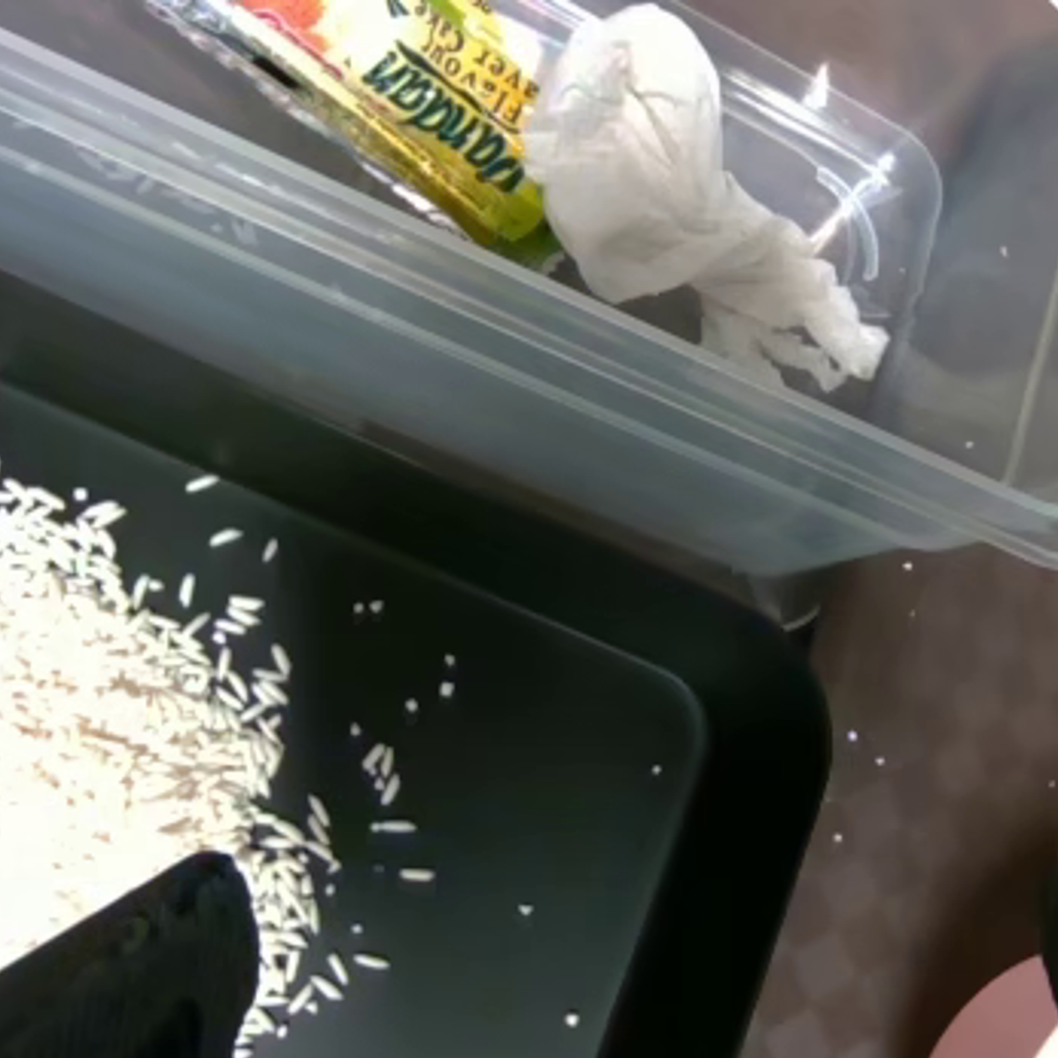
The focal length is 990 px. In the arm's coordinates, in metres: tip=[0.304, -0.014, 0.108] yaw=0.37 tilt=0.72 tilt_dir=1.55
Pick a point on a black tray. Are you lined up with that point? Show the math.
Black tray: at (547, 766)
Going straight down, the gripper lands at: (459, 820)
Error right in the image ≈ 0.018 m
Error up in the image ≈ 0.010 m
Image right, in the arm's axes = (cos(yaw), sin(yaw)) = (cos(0.37), sin(0.37)) = (0.932, 0.362)
Image up, in the arm's axes = (-sin(yaw), cos(yaw)) = (-0.362, 0.932)
Move = error right × image right + error up × image up = 0.018 × (0.932, 0.362) + 0.010 × (-0.362, 0.932) = (0.013, 0.016) m
New position = tip + move = (0.304, -0.014) + (0.013, 0.016) = (0.317, 0.002) m
Distance to move = √(0.013² + 0.016²) = 0.021 m
Lined up (within 0.02 m)? 0.021 ≥ 0.02, so no
